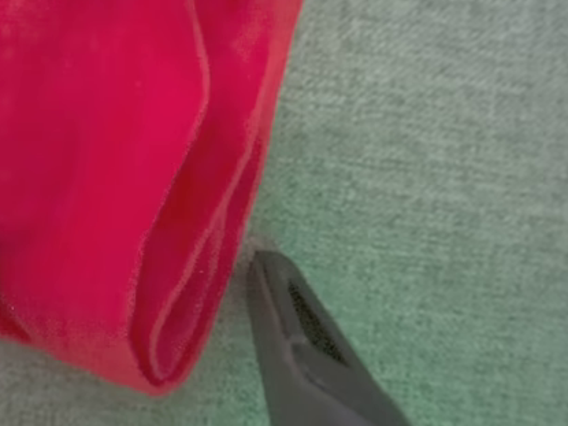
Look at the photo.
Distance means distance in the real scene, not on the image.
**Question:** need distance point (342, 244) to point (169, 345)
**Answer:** About 0.030 meters.

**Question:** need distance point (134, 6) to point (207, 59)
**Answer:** About 0.012 meters.

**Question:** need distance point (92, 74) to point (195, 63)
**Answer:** About 0.015 meters.

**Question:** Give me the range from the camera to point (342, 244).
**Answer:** Around 0.107 meters.

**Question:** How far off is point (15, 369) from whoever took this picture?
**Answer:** Its depth is about 0.095 meters.

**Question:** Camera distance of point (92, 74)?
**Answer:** Point (92, 74) sits about 0.088 meters away.

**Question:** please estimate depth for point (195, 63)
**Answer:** 0.085 meters.

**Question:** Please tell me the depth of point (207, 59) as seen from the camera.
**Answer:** I'd estimate 0.090 meters.

